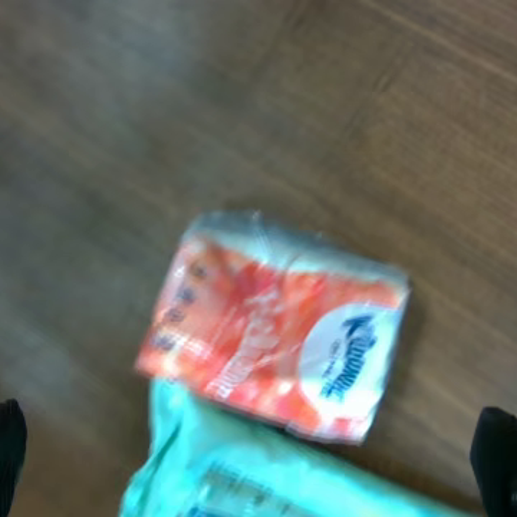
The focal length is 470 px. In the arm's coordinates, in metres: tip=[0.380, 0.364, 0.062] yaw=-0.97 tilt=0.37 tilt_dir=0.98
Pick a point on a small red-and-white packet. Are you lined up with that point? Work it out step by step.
Small red-and-white packet: at (279, 309)
Going straight down, the gripper lands at: (270, 362)
Error right in the picture ≈ 0.002 m
Error up in the picture ≈ 0.016 m
Picture right, in the arm's axes = (cos(yaw), sin(yaw)) = (cos(-0.97), sin(-0.97)) = (0.565, -0.825)
Picture up, in the arm's axes = (-sin(yaw), cos(yaw)) = (0.825, 0.565)
Move = error right × picture right + error up × picture up = 0.002 × (0.565, -0.825) + 0.016 × (0.825, 0.565) = (0.014, 0.007) m
New position = tip + move = (0.380, 0.364) + (0.014, 0.007) = (0.394, 0.371) m
Length of the move = √(0.014² + 0.007²) = 0.016 m
Lined up (within 0.02 m)? 0.016 < 0.02, so yes
